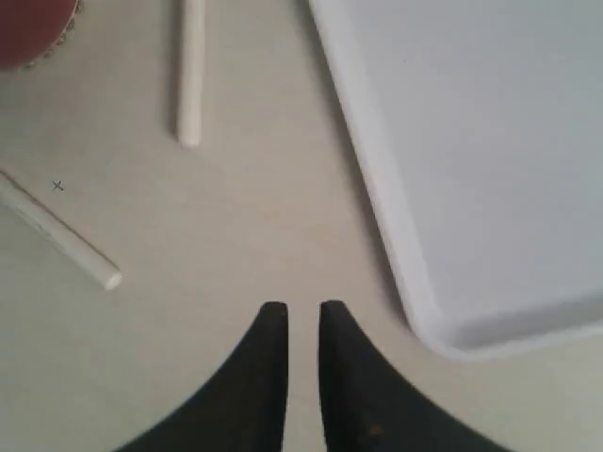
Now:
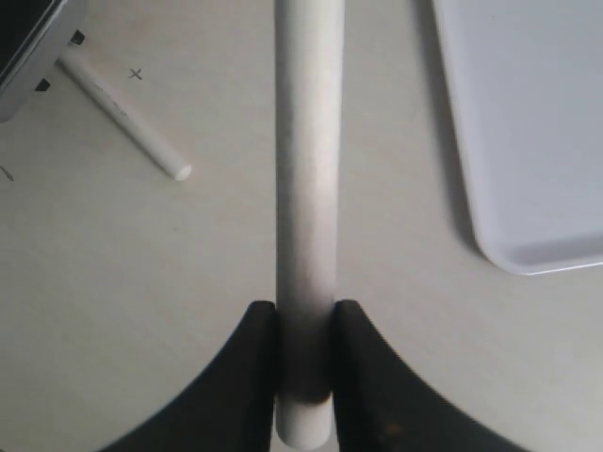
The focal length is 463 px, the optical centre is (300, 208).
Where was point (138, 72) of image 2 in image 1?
[59, 184]
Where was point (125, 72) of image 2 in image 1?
[48, 185]
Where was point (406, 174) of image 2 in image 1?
[328, 255]
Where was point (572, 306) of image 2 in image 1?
[523, 380]
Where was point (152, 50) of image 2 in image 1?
[66, 160]
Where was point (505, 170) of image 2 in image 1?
[432, 241]
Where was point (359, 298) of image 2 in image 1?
[297, 384]
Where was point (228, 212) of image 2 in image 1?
[161, 310]
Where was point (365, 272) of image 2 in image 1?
[299, 359]
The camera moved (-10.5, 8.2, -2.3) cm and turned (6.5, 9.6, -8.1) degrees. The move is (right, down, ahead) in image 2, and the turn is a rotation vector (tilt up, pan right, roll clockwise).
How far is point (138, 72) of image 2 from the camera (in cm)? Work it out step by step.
In image 1: (59, 184)
Lens distortion: small
With the camera's turn undone = (59, 184) rotated by (-6.5, -9.6, 8.1) degrees = (-46, 194)
Shift in x = -46 - 138 = -184 px
Pixels from centre = -46 - 300 = -346 px
Depth = (focal length * move right - pixels from centre * move ahead) / shift = (463 * (-10.5) - (-346) * (-2.3)) / (-184) = (-4861.5 - 795.8) / (-184) = -5657.3 / (-184) = 30.7 cm
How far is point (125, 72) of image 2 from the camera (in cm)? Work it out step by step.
In image 1: (48, 185)
Lens distortion: small
With the camera's turn undone = (48, 185) rotated by (-6.5, -9.6, 8.1) degrees = (-59, 193)
Shift in x = -59 - 125 = -184 px
Pixels from centre = -59 - 300 = -359 px
Depth = (focal length * move right - pixels from centre * move ahead) / shift = (463 * (-10.5) - (-359) * (-2.3)) / (-184) = (-4861.5 - 825.7) / (-184) = -5687.2 / (-184) = 30.9 cm
